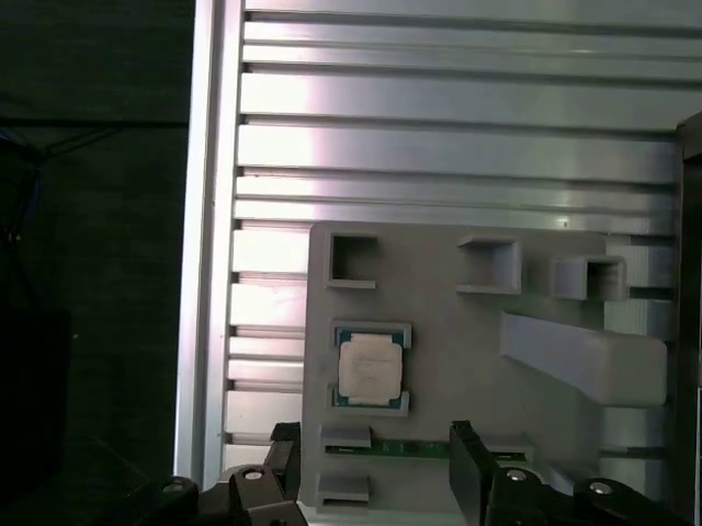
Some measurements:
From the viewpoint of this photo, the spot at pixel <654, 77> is 13 inches away.
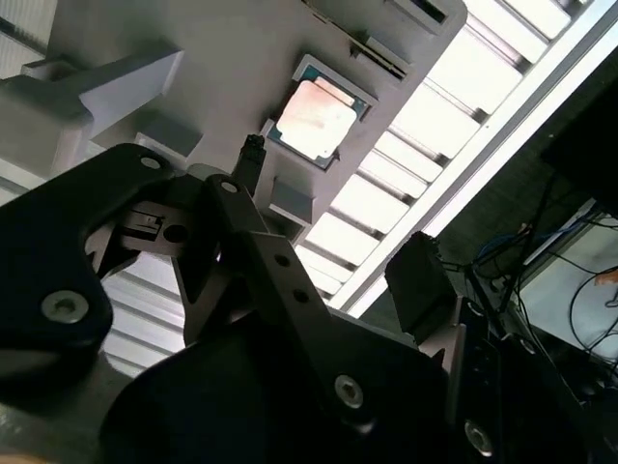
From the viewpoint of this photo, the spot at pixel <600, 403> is 66 inches away.
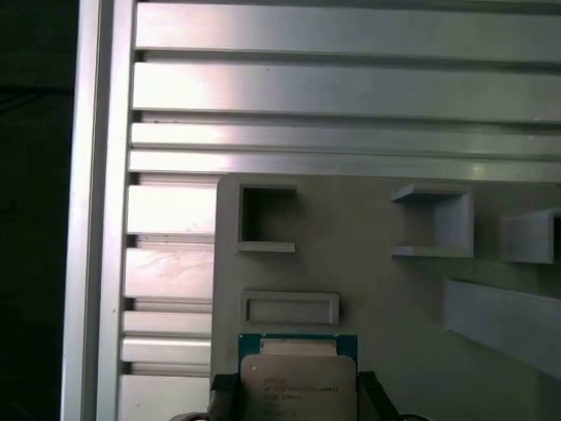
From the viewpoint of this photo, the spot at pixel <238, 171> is 10 inches away.
